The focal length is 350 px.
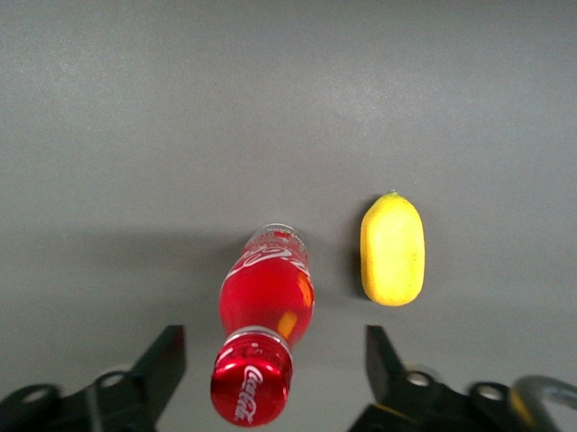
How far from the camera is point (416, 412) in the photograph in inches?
3.25

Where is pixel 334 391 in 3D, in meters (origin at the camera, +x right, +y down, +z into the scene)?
(0.038, 0.160, 0.316)

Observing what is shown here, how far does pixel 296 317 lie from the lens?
161 mm

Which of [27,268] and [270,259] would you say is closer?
[270,259]

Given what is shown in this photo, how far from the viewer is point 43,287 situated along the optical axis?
11.82 inches

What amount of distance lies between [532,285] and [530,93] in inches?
6.48

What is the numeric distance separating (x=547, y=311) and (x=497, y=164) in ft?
0.467

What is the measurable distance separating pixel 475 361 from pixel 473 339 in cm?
2.1

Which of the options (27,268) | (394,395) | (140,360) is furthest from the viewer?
(27,268)

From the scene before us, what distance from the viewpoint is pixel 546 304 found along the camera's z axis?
1.004 ft

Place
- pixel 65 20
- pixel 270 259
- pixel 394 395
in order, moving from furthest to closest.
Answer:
pixel 65 20
pixel 270 259
pixel 394 395

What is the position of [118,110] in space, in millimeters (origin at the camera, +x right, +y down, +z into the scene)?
(-141, -86, 279)

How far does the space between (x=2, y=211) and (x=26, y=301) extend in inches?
3.21

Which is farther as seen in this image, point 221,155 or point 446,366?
point 446,366

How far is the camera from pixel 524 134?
0.933 feet

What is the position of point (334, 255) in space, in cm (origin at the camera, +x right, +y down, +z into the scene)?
(3.6, 3.3, 29.8)

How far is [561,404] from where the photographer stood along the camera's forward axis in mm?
321

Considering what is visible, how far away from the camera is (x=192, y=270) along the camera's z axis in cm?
29.9

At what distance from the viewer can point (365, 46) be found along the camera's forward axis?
27.3cm

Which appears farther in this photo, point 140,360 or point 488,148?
point 488,148

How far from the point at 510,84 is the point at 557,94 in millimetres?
40

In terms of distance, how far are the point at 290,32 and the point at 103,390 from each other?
26.6 cm

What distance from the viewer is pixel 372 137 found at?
28.4 cm
